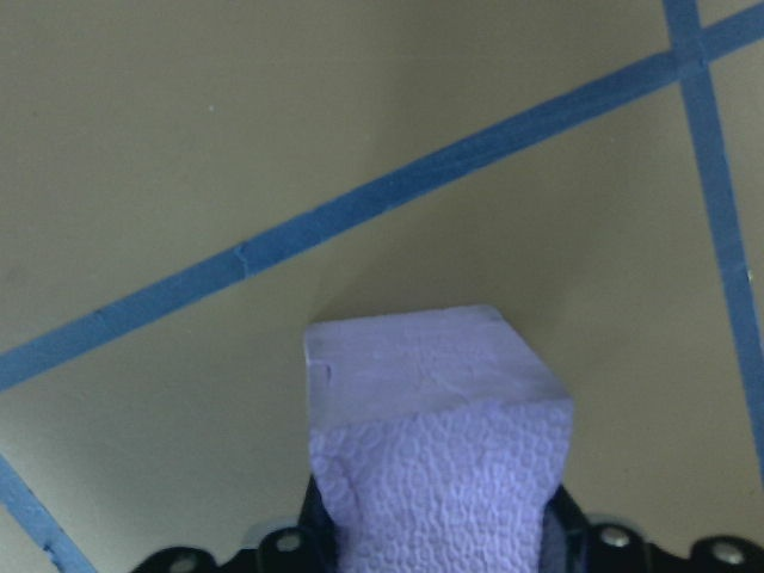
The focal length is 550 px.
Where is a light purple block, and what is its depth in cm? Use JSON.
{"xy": [442, 420], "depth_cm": 11.7}
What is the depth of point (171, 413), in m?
0.171
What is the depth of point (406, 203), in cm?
16.2
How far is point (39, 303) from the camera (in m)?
0.155
